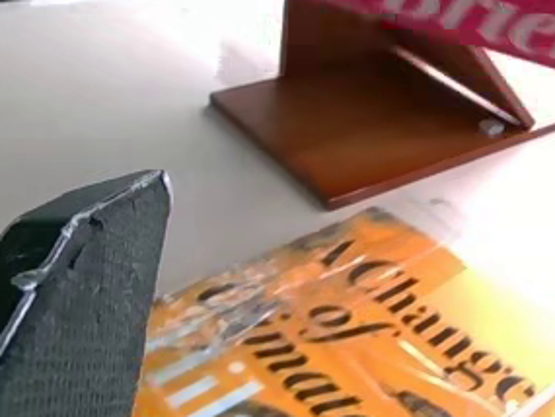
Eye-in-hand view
Q: As seen in the photo, which lies farther from the camera: the surface at (x=150, y=285) or the surface at (x=365, y=265)?
a. the surface at (x=365, y=265)
b. the surface at (x=150, y=285)
A: a. the surface at (x=365, y=265)
Q: As seen in the photo, which lies farther from the camera: the surface at (x=483, y=203) or the surface at (x=176, y=361)?
a. the surface at (x=483, y=203)
b. the surface at (x=176, y=361)
A: a. the surface at (x=483, y=203)
Q: As seen in the photo, which lies farther from the camera: the surface at (x=55, y=279) or the surface at (x=363, y=223)?
a. the surface at (x=55, y=279)
b. the surface at (x=363, y=223)
A: b. the surface at (x=363, y=223)
Q: So how far away from us is the surface at (x=221, y=102) in this picture?
a. 30 inches
b. 21 inches
A: b. 21 inches
Q: How far is the surface at (x=221, y=102) from the surface at (x=365, y=265)?
a. 25 inches
b. 14 inches
c. 8 inches
d. 5 inches
A: c. 8 inches
Q: If you stretched a string from the surface at (x=55, y=279) straight to the surface at (x=176, y=361), how long would it be?
a. 15 inches
b. 10 inches
c. 35 inches
d. 23 inches
A: b. 10 inches
Q: Taking depth into account, what's the distance between the surface at (x=363, y=223) and the surface at (x=483, y=203)?
a. 17 inches
b. 8 inches
c. 2 inches
d. 4 inches
A: d. 4 inches
